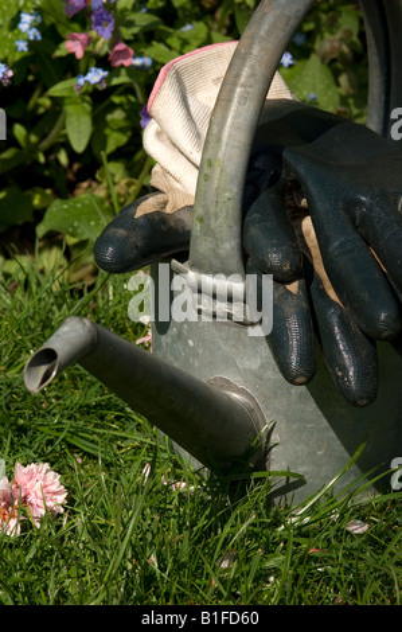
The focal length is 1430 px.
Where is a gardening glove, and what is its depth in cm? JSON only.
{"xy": [172, 160], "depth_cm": 89.9}
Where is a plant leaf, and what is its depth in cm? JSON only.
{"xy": [77, 217], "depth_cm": 121.9}
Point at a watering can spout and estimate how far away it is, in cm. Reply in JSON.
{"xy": [162, 394], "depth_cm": 79.3}
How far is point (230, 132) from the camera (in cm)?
79.1
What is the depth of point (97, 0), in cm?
113.9
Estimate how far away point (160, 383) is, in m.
0.788
